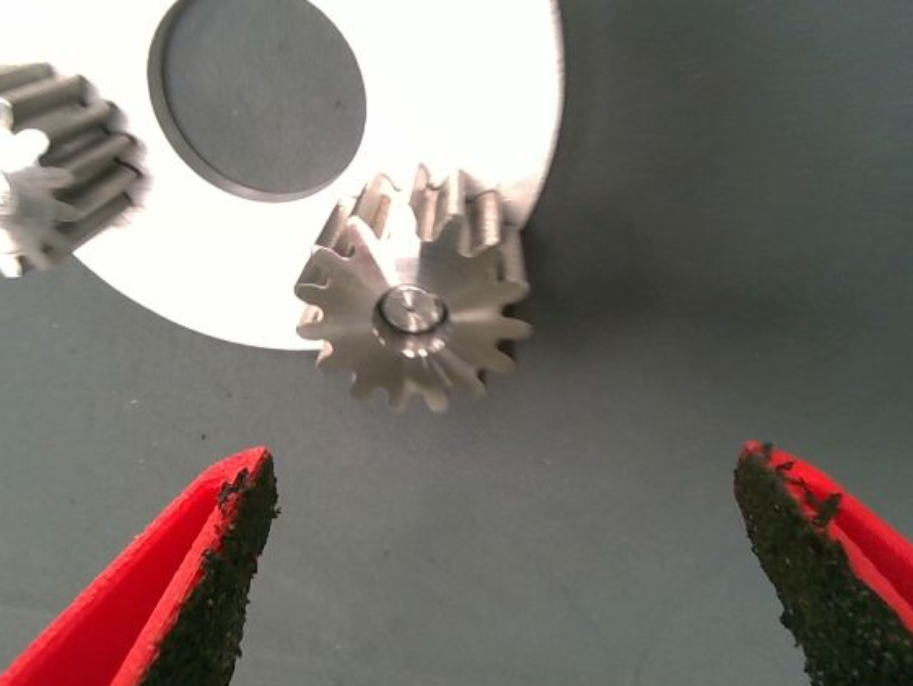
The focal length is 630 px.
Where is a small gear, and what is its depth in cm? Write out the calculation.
Location: (28, 175)
Edges: (32, 65), (32, 268)
Size in pixels = 268 - 65 = 203 px
Actual size: about 4.3 cm
Distance = focal length * actual size / size in pixels = 630 * 4.3 / 203 = 13.3 cm
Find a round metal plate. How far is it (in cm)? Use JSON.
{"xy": [440, 4], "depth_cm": 13.0}
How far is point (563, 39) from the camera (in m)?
0.14
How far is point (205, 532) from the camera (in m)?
0.08
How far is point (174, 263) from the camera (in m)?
0.16
